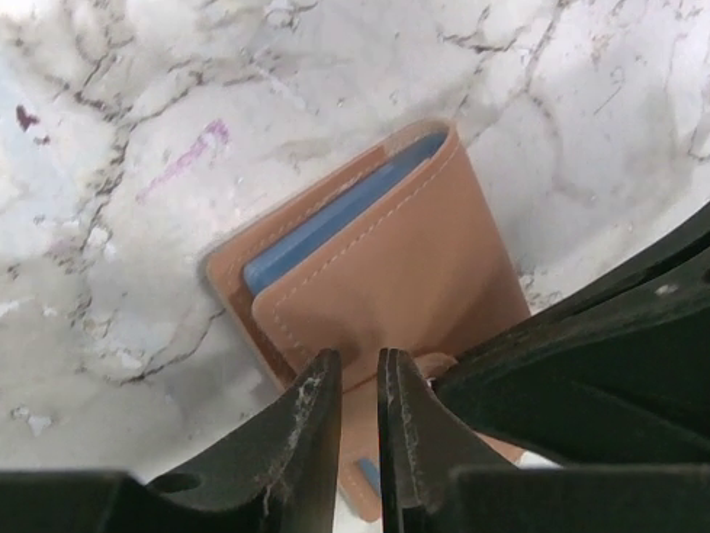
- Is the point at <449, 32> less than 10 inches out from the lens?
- yep
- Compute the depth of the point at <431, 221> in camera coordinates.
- 6.5 inches
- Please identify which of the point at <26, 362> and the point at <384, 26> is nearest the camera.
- the point at <26, 362>
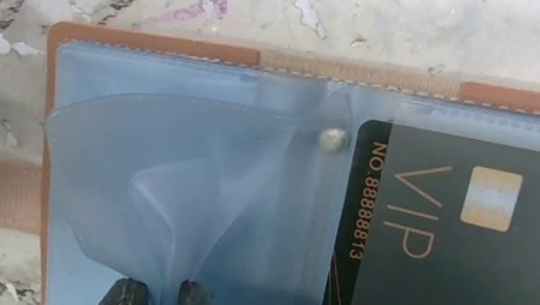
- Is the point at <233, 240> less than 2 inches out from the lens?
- nope
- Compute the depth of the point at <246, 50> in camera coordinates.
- 5.7 inches
